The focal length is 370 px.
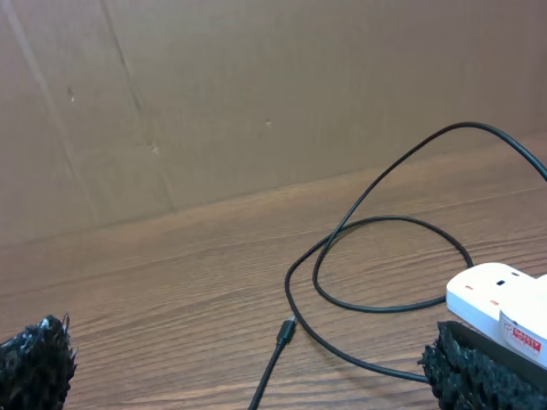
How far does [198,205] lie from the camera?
65.8cm

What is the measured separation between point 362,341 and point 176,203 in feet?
1.441

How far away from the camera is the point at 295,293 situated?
392 mm

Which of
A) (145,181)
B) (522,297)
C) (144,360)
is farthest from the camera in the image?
(145,181)

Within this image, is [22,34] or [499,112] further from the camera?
[499,112]

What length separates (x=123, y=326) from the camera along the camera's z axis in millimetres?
400

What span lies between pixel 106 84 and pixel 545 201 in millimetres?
623

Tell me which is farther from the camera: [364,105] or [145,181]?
[145,181]

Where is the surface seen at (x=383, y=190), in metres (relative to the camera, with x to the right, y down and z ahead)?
(0.162, -0.021, 0.556)

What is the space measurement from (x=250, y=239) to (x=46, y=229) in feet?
1.378

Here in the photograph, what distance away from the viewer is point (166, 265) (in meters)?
0.494

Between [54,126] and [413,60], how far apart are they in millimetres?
583

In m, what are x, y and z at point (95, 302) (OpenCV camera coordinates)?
(-0.223, 0.122, 0.452)

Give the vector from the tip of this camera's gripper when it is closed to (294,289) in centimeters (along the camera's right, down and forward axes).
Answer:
(2.6, 5.6, 30.2)

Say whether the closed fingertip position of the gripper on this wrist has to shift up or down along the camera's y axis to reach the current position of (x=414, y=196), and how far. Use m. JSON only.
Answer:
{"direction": "up", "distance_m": 0.046}

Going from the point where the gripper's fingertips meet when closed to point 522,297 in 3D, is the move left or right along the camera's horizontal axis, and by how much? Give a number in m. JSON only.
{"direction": "right", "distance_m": 0.173}

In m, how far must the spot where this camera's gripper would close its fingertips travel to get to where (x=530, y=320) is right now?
0.227

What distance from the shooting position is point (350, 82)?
22.94 inches

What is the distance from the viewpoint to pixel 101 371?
1.134 ft

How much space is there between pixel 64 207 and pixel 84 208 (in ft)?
0.121

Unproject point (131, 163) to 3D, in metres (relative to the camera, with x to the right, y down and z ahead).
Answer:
(-0.244, -0.071, 0.623)

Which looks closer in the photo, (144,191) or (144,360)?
(144,360)

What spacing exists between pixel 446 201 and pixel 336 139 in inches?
8.09

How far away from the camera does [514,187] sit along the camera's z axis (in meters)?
0.488

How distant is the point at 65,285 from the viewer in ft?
1.653

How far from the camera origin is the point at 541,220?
41.4cm

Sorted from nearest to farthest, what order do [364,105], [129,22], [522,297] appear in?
[522,297] < [129,22] < [364,105]
